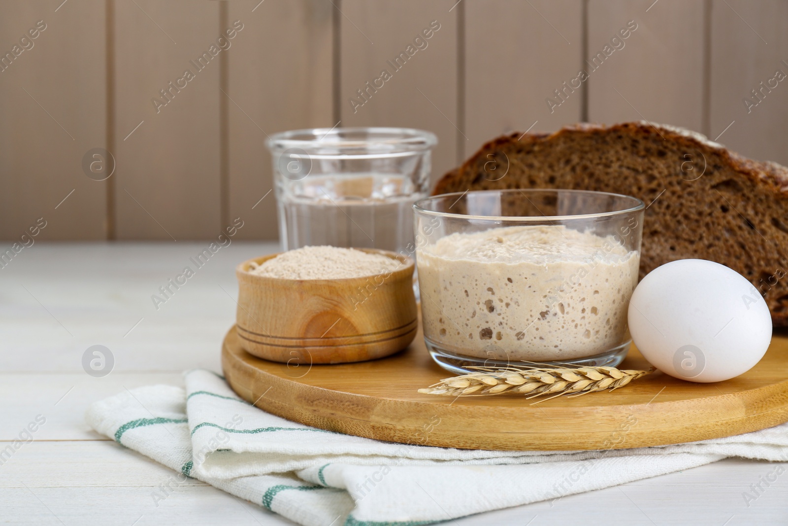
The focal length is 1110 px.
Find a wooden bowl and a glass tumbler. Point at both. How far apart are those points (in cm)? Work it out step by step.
Wooden bowl: at (327, 315), depth ~ 45.7 cm
Glass tumbler: at (527, 276), depth ~ 42.4 cm
Difference across the image ~ 8.0 cm
Depth difference = 45.7 - 42.4 = 3.3 cm
Total distance = sqrt(difference across the image**2 + depth difference**2) = sqrt(8.0**2 + 3.3**2) = 8.7 cm
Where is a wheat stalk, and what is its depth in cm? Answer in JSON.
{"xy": [535, 381], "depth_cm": 41.8}
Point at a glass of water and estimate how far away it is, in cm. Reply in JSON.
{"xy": [350, 186], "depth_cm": 57.7}
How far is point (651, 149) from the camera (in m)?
0.533
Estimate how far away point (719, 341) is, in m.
0.418
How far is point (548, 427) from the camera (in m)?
0.399
